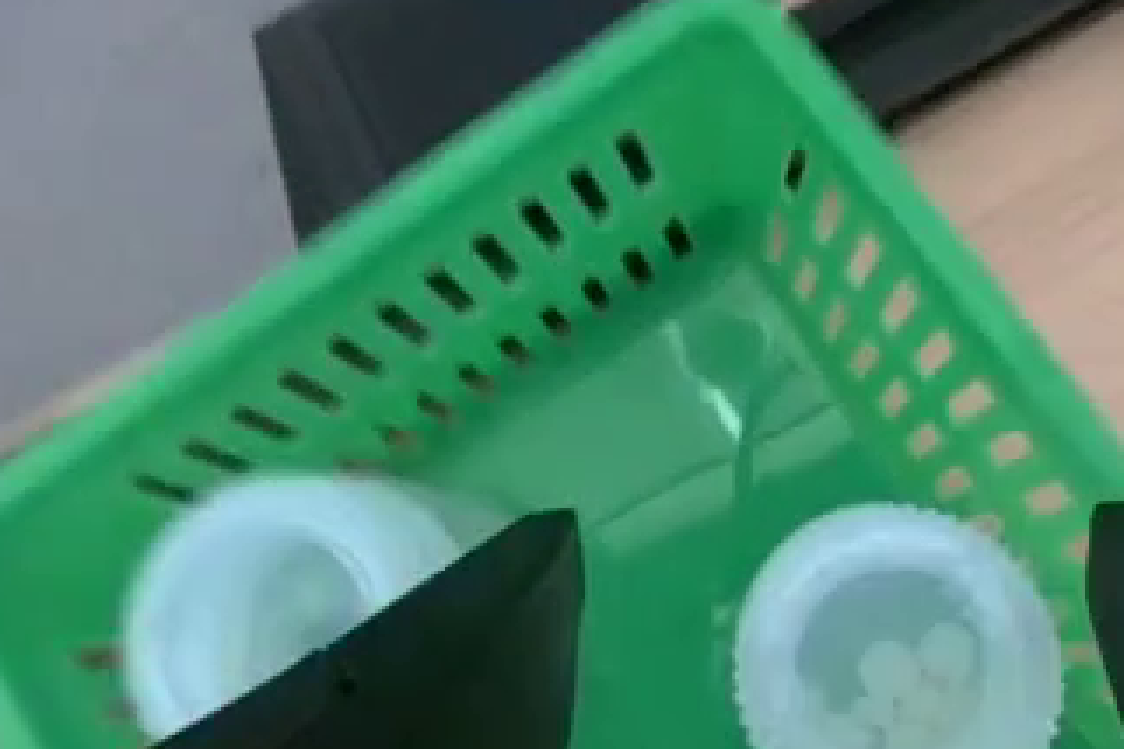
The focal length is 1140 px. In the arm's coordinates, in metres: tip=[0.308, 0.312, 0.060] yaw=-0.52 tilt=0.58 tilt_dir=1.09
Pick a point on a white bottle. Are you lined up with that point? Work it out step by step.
White bottle: pixel (898, 673)
Where the gripper would land: (838, 543)
Gap right in the image: about 0.005 m
Gap up in the image: about -0.013 m
Image right, in the arm's axes = (cos(yaw), sin(yaw)) = (cos(-0.52), sin(-0.52)) = (0.868, -0.497)
Image up, in the arm's axes = (-sin(yaw), cos(yaw)) = (0.497, 0.868)
Move = gap right * image right + gap up * image up = 0.005 * (0.868, -0.497) + (-0.013) * (0.497, 0.868) = (-0.002, -0.014) m
New position = tip + move = (0.308, 0.312) + (-0.002, -0.014) = (0.306, 0.298) m
Length of the move = sqrt((-0.002)^2 + (-0.014)^2) = 0.014 m
Lined up (within 0.02 m)? 0.014 < 0.02, so yes
